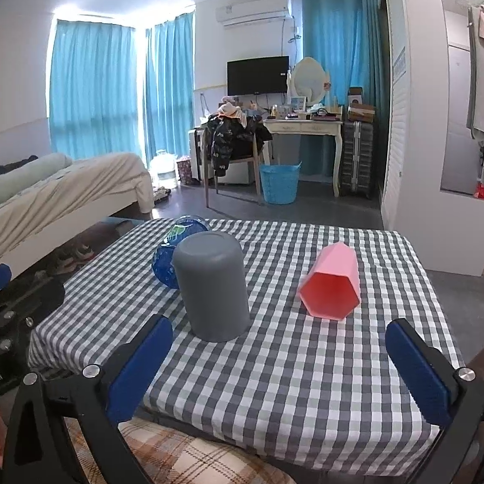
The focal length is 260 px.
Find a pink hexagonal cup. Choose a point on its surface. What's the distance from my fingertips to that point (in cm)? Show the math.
Where the fingertips would meet: at (282, 314), depth ≈ 12.9 cm
Pink hexagonal cup: at (329, 291), depth ≈ 26.6 cm
Forward = object depth − fingertip depth = 26.6 − 12.9 = 13.7 cm
Right of the fingertips ≈ 5.2 cm
Down from the fingertips ≈ 1.5 cm
Straight-line distance = √(forward² + right² + down²) = √(13.7² + 5.2² + 1.5²) = 14.7 cm
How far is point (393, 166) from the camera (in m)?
1.385
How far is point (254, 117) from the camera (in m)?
1.760
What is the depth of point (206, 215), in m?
1.939
